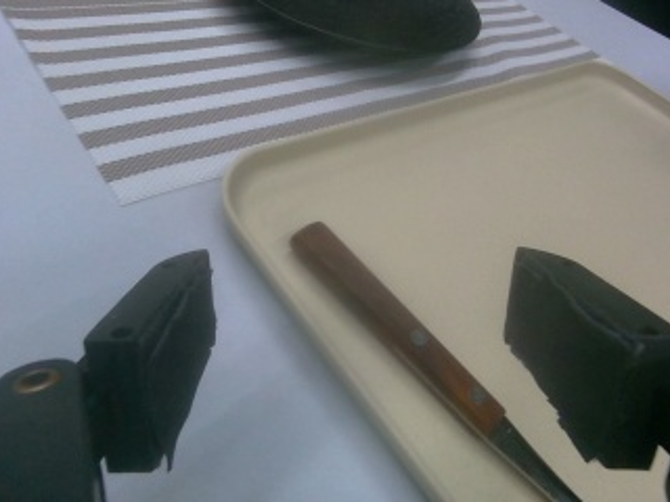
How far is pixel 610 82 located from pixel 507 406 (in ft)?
1.106

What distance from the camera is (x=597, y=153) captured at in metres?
0.304

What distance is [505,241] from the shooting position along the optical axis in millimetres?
223

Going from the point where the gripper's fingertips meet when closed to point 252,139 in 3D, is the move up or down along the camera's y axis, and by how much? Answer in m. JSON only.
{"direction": "up", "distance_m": 0.062}

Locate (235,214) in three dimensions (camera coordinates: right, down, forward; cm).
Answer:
(-3.9, -1.4, 17.4)

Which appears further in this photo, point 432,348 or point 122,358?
point 432,348

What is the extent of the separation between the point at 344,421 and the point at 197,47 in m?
0.228

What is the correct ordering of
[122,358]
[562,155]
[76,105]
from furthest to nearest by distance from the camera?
[562,155] > [76,105] > [122,358]

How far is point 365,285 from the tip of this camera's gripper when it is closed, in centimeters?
5.9

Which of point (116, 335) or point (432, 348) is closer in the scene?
point (116, 335)

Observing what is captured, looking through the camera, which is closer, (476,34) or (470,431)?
(470,431)

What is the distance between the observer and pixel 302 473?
0.134m

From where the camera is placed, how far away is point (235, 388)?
145 mm

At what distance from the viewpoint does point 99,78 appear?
22.4 centimetres

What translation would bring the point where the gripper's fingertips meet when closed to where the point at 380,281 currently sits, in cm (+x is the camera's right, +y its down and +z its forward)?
(1.3, 0.6, 7.3)

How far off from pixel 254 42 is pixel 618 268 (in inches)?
9.67

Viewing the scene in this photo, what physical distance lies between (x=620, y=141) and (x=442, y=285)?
222 mm

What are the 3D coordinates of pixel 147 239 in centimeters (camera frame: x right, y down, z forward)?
(-7.2, -0.4, 17.1)

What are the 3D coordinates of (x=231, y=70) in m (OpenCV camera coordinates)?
(-0.060, -0.105, 0.259)

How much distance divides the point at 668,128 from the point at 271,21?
0.312 metres

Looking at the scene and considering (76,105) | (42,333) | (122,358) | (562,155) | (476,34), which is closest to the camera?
(122,358)

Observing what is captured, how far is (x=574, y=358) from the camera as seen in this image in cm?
7.9

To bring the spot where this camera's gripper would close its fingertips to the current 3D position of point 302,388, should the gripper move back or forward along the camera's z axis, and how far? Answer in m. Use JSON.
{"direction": "forward", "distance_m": 0.038}

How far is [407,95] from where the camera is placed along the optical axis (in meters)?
0.292

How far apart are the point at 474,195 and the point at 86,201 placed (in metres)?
0.183

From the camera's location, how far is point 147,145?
0.203 metres

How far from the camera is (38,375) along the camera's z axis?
0.062 meters
